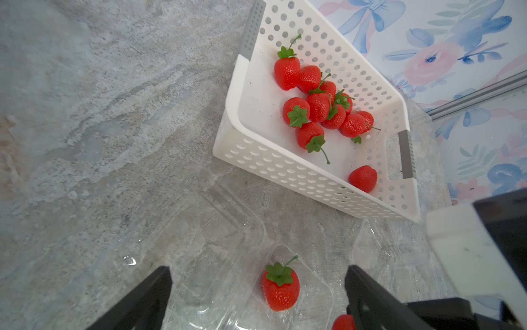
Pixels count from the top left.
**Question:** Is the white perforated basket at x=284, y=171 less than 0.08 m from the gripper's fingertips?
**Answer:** no

